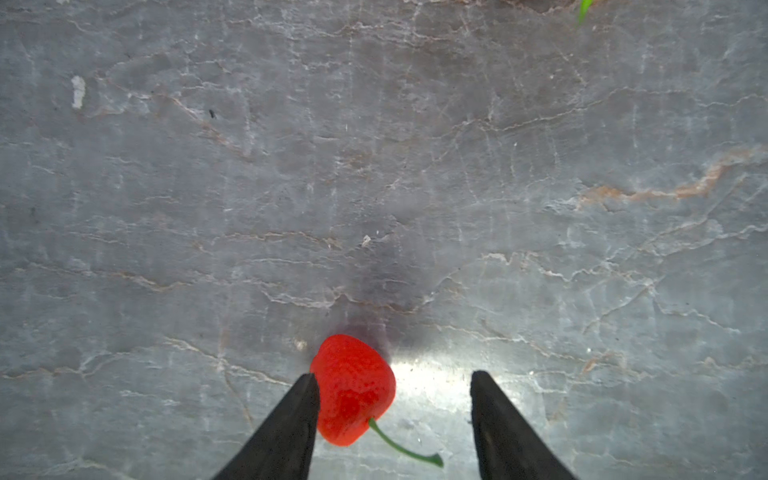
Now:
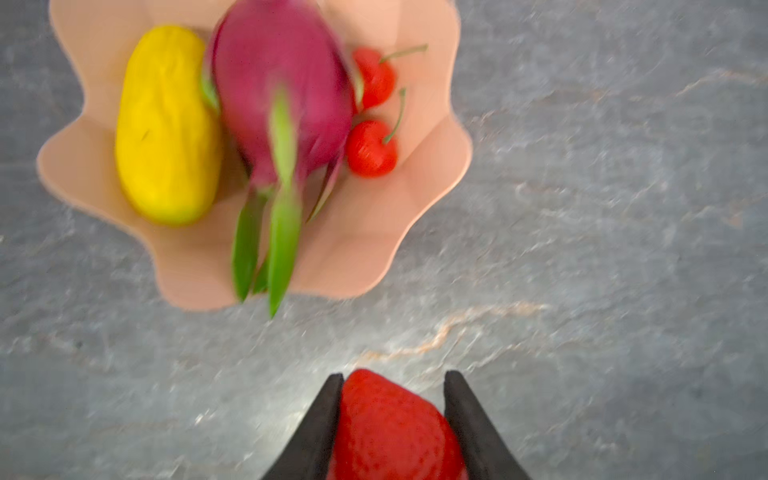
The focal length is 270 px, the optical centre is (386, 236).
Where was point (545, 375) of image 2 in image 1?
out of view
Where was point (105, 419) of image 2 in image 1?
[247, 219]
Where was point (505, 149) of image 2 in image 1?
out of view
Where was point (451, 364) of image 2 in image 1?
[721, 227]
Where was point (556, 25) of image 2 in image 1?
out of view
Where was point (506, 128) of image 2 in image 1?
out of view
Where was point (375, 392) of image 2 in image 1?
moved
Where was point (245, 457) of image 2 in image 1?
[425, 303]
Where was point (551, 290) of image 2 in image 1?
out of view
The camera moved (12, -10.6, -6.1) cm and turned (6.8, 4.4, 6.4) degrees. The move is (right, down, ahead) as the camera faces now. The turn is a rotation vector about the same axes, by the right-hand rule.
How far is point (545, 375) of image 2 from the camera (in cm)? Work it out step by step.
Match in image 1: out of view, so can't triangulate
Estimated depth ~ 23.3 cm
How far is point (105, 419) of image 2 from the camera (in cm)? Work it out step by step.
Match in image 1: (247, 219)
Lens distortion: small, but non-square pixels can throw off triangulation
Estimated depth ~ 19.4 cm
